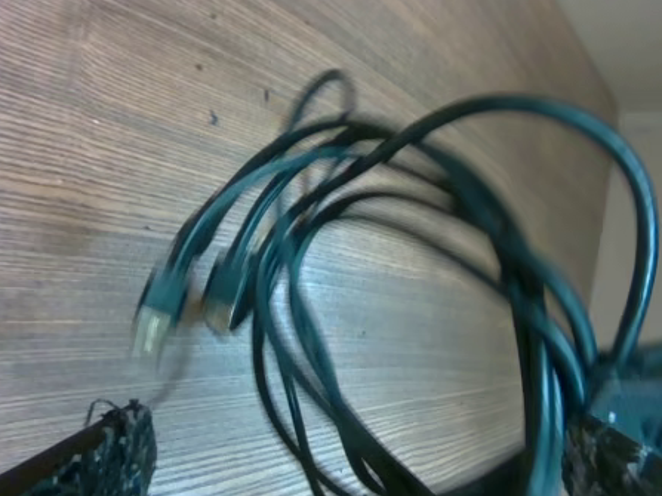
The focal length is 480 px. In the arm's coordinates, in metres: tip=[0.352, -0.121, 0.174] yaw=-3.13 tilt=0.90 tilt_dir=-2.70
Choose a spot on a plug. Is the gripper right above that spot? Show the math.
Plug: pixel (160, 293)
Going straight down, the gripper lands at: (52, 300)
Gap right in the image ~ 0.050 m
Gap up in the image ~ -0.004 m
Image right, in the arm's axes = (cos(yaw), sin(yaw)) = (cos(-3.13), sin(-3.13)) = (-1.000, -0.012)
Image up, in the arm's axes = (-sin(yaw), cos(yaw)) = (0.012, -1.000)
Move = gap right * image right + gap up * image up = 0.050 * (-1.000, -0.012) + (-0.004) * (0.012, -1.000) = (-0.050, 0.003) m
New position = tip + move = (0.352, -0.121) + (-0.050, 0.003) = (0.302, -0.118) m
Distance to move = sqrt((-0.050)**2 + 0.003**2) = 0.050 m
Lined up (within 0.02 m)? 0.050 >= 0.02, so no
